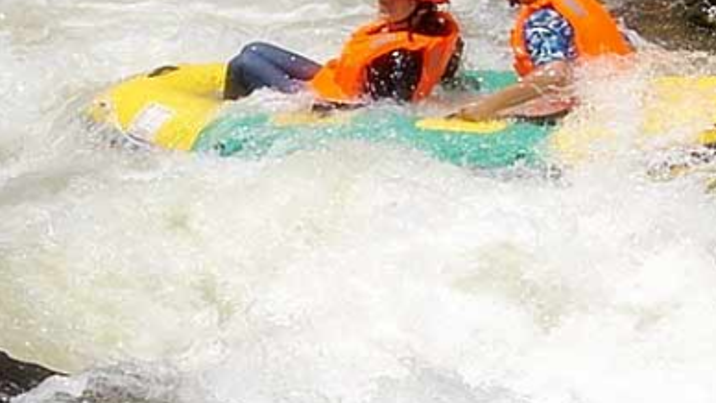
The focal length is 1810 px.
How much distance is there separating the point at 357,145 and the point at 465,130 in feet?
1.37

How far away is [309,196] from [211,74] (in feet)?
4.19

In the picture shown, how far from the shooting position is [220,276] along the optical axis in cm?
640

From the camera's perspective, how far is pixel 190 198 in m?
6.88

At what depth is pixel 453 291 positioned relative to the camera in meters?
6.15

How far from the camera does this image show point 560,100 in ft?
22.6

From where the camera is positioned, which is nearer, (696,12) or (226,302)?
(226,302)

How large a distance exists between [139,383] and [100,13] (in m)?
4.03

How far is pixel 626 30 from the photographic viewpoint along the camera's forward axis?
29.0 ft

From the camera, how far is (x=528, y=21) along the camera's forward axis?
709 cm

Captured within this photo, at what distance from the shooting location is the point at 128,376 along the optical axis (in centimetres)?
557

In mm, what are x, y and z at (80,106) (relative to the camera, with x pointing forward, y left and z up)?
(7739, 1191, 408)

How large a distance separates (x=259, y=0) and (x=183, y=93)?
192cm

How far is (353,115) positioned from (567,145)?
0.87m

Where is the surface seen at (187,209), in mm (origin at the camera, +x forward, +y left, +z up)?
(6819, 643, -31)

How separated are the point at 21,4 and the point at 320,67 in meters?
2.40

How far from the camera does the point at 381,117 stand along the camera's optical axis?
7.00 m

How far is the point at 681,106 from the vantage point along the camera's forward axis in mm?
6749

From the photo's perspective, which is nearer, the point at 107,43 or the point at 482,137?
the point at 482,137

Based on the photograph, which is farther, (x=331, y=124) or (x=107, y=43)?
(x=107, y=43)

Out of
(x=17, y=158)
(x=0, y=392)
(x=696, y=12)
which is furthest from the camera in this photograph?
(x=696, y=12)

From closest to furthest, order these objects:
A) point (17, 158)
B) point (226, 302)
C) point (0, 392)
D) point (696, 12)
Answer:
point (0, 392), point (226, 302), point (17, 158), point (696, 12)

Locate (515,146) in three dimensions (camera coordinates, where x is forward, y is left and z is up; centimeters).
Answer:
(674, -58, 20)
